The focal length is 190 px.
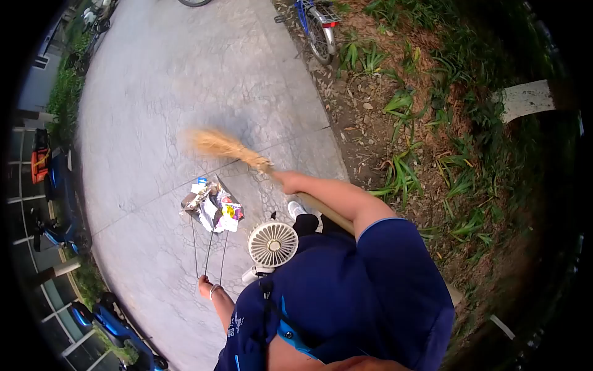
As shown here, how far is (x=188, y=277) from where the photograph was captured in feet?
4.394

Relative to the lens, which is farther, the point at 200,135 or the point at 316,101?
the point at 316,101

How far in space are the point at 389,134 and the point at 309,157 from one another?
0.620 metres

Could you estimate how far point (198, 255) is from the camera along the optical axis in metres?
1.357

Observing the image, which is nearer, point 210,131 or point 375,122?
point 210,131

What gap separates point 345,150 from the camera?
1.324m

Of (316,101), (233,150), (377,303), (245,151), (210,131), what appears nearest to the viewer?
(377,303)

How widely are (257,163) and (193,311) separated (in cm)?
164.2

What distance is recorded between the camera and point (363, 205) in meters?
0.379

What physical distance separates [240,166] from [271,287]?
1.166m

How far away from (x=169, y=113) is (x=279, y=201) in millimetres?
1231

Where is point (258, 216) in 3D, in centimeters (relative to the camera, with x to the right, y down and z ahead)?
(-29.5, 22.4, 134.8)

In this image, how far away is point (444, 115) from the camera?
111.1 centimetres

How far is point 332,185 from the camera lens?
0.454 m

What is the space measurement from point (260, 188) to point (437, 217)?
1441 millimetres

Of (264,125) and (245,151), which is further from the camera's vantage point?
(264,125)

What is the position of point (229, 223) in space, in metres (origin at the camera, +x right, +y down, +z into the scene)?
(-0.370, 0.199, 0.956)

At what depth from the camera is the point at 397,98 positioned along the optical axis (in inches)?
45.19

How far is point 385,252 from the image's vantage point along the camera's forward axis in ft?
0.774

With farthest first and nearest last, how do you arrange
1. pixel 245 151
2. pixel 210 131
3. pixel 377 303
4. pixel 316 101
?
pixel 316 101 > pixel 210 131 > pixel 245 151 > pixel 377 303

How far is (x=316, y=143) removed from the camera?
1.302 metres

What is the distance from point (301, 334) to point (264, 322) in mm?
62

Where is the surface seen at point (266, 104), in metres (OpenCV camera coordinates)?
(-0.238, -0.589, 1.280)
